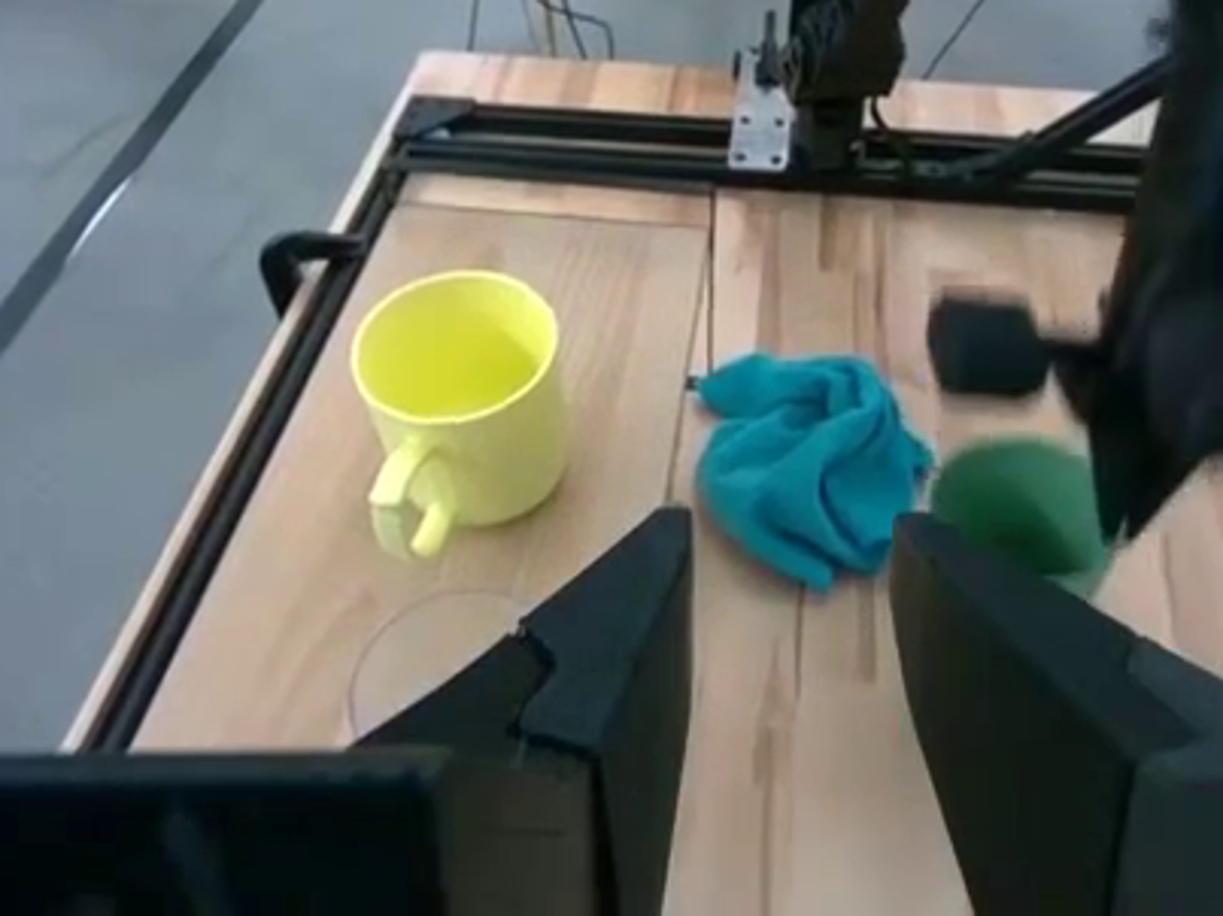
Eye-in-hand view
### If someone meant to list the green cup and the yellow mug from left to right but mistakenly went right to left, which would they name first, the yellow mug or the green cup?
the green cup

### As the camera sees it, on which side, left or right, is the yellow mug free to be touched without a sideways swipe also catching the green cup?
left

